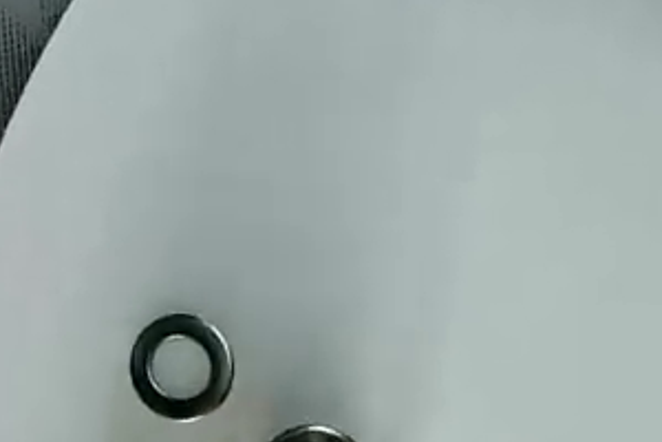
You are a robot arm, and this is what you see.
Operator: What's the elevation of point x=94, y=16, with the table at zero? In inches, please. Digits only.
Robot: 0.0
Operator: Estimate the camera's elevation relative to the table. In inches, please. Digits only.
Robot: 6.4
